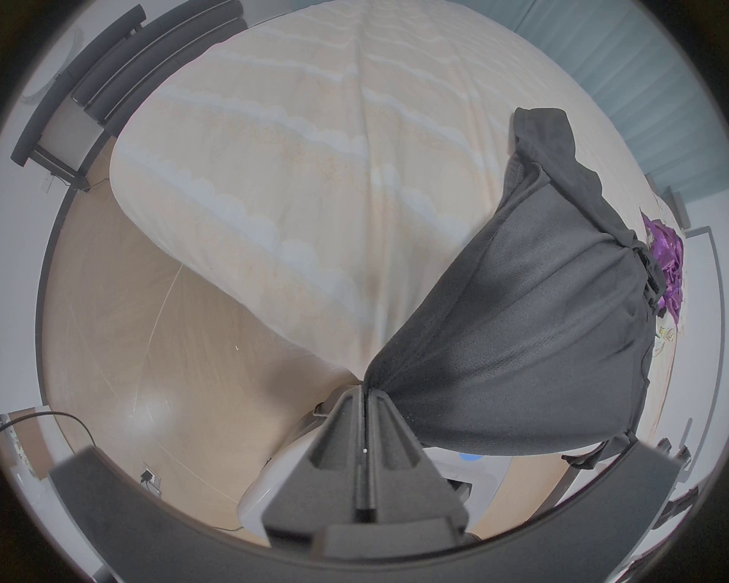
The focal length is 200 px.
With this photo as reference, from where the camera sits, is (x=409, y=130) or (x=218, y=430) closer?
(x=409, y=130)

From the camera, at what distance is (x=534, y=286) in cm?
11.2

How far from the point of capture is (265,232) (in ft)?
0.343

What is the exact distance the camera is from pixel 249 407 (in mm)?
483

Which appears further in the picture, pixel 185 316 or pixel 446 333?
pixel 185 316

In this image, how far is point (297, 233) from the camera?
0.345 feet

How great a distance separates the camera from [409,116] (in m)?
0.119

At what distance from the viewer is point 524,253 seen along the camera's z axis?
112mm

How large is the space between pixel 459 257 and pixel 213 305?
0.625 metres

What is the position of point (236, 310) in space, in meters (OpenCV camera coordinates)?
(-0.358, 0.055, 0.495)

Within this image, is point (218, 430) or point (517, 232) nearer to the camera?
point (517, 232)

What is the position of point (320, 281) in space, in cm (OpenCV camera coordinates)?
(-2.4, -0.5, 10.7)

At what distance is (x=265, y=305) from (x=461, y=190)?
150mm

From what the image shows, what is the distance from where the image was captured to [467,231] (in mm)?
114

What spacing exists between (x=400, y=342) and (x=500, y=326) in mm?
68

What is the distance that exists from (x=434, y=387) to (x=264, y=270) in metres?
0.122

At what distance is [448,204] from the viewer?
0.376 ft

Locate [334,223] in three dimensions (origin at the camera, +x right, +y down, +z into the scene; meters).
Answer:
(-0.016, -0.038, 0.106)

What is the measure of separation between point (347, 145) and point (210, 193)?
0.095 m

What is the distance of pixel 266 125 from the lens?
0.106m

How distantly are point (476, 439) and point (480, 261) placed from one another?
12.4cm
